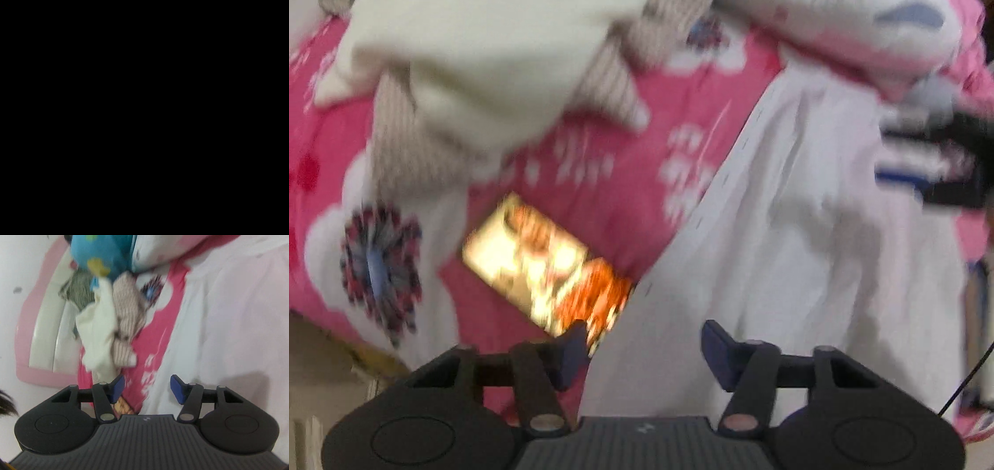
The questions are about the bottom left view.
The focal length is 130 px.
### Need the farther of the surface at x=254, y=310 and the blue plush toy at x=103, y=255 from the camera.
blue plush toy at x=103, y=255

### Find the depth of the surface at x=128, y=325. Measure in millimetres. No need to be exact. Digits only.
397

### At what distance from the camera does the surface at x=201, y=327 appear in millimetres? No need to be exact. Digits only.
238

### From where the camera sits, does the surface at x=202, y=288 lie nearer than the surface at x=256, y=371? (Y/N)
N

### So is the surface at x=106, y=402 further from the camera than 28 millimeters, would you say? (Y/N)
Y

